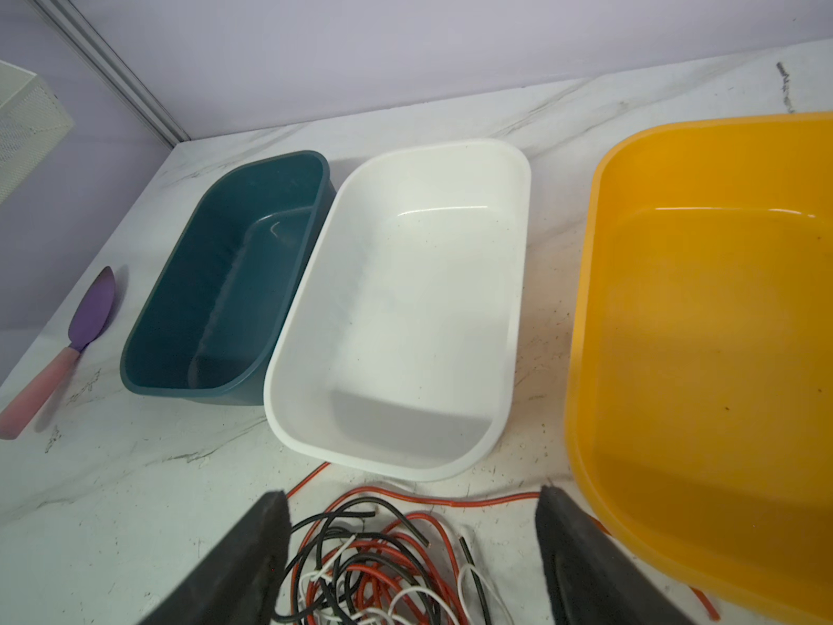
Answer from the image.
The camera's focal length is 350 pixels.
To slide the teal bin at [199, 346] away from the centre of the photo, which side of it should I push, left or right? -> right
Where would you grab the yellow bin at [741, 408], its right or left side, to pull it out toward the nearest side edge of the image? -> right
